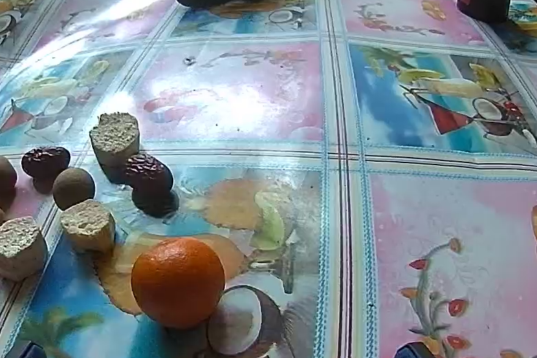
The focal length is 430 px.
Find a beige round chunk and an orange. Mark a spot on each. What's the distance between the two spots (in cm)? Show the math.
Beige round chunk: pixel (89, 222), depth ≈ 19.1 cm
Orange: pixel (176, 281), depth ≈ 14.6 cm
Offset in the image plane ≈ 5.0 cm
Depth offset = 19.1 - 14.6 = 4.5 cm
Straight-line distance = sqrt(offset in the image plane^2 + depth offset^2) = sqrt(5.0^2 + 4.5^2) = 6.7 cm
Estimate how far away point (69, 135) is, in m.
0.26
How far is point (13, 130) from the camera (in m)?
0.28
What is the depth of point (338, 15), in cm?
33.1
